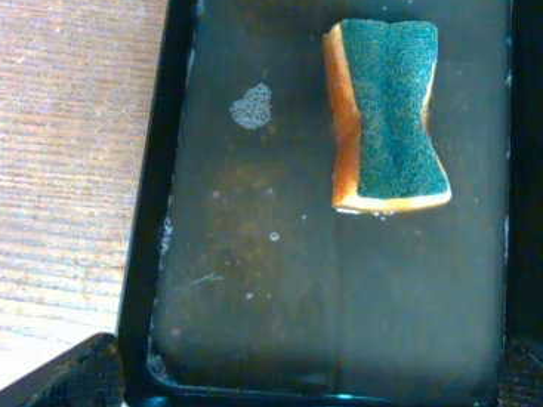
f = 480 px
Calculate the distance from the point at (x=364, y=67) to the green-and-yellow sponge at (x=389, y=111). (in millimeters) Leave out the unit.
25
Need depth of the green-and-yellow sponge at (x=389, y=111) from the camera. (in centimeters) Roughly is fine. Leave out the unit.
22
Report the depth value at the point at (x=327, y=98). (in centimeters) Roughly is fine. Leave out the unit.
25
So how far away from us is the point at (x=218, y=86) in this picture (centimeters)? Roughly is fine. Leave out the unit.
25
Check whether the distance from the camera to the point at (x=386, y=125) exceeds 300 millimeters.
No.
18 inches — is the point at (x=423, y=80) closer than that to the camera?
Yes.
